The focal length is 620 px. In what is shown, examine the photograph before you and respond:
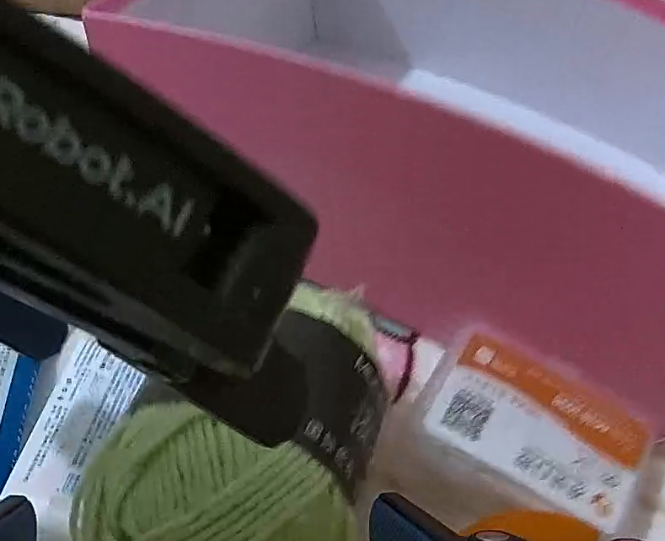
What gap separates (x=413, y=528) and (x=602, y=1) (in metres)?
0.303

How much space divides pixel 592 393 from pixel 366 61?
0.264 m

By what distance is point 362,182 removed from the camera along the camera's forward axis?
213mm

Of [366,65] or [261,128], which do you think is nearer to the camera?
[261,128]

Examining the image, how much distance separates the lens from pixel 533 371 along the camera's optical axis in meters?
0.219

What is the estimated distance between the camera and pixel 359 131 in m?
0.199

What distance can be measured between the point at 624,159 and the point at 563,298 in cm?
19.4

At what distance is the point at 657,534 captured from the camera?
0.206m

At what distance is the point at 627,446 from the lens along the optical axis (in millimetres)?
204

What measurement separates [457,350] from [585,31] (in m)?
0.210

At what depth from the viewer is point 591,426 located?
0.685ft

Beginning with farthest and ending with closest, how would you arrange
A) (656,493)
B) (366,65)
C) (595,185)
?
(366,65) > (656,493) > (595,185)

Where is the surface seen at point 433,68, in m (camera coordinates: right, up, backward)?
(0.068, 0.129, -0.388)

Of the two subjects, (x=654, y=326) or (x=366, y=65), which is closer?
(x=654, y=326)

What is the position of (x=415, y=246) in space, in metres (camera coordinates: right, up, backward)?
(0.029, 0.009, -0.220)

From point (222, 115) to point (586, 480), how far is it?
0.180m

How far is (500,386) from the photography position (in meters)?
0.215

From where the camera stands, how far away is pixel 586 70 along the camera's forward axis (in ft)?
1.084

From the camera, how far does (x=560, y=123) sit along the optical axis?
362 mm

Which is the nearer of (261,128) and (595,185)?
(595,185)

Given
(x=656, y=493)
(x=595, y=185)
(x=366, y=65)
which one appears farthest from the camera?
(x=366, y=65)

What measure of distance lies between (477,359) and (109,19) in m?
0.185

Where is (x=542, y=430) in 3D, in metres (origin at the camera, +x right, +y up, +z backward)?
(0.074, -0.052, -0.205)
